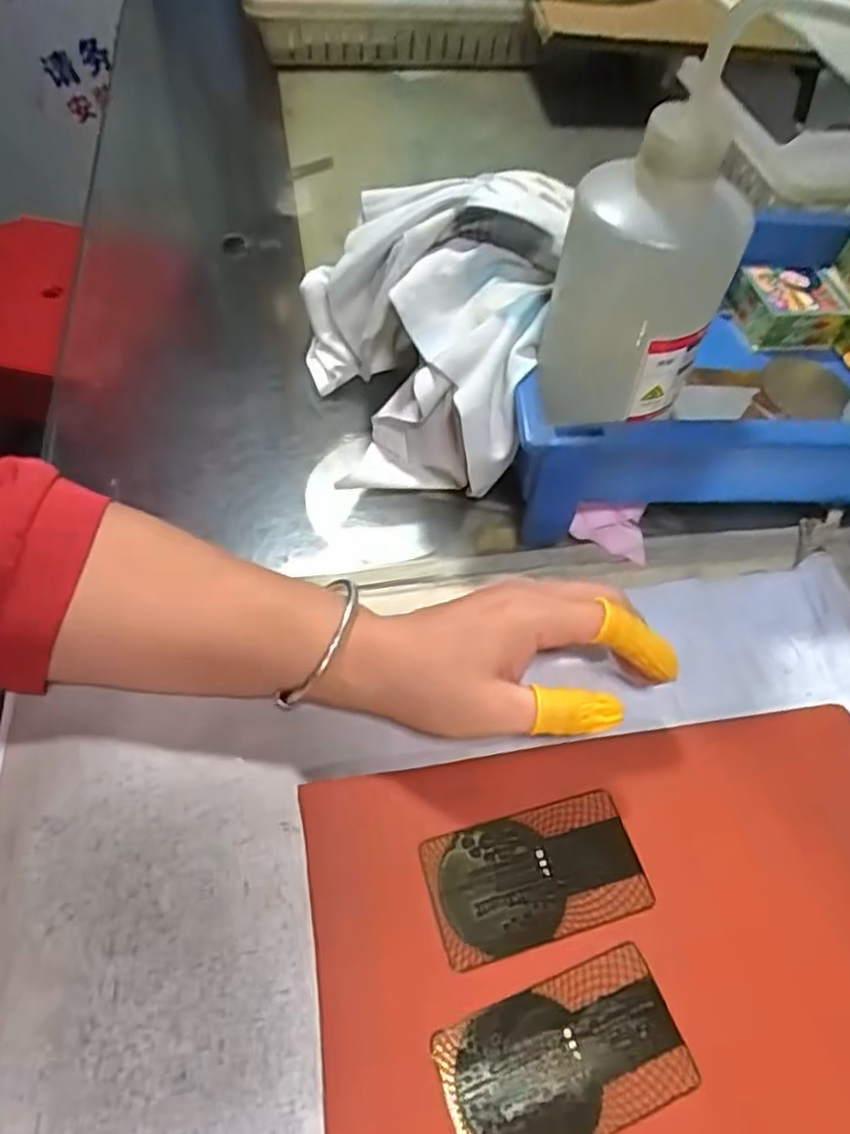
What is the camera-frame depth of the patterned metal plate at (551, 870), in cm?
28.3
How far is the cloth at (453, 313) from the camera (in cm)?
39.8
